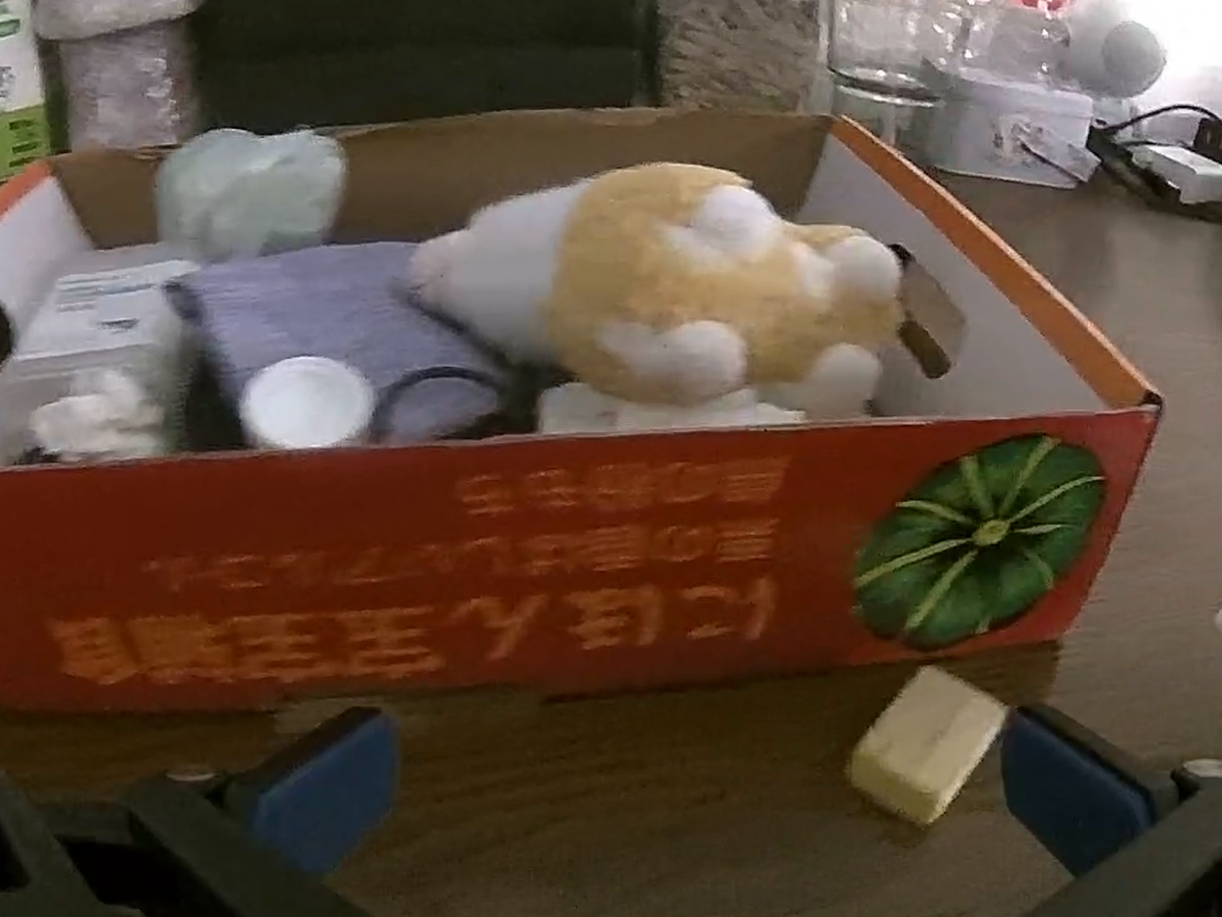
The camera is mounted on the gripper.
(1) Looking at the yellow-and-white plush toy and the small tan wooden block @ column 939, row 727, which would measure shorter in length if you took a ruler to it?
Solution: small tan wooden block
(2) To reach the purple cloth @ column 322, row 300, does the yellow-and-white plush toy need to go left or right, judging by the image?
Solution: left
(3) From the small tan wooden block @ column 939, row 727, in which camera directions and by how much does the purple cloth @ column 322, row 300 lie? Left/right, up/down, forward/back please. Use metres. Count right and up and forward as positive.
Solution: [-0.156, 0.102, 0.058]
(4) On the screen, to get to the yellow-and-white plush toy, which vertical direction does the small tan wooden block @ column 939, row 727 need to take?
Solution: up
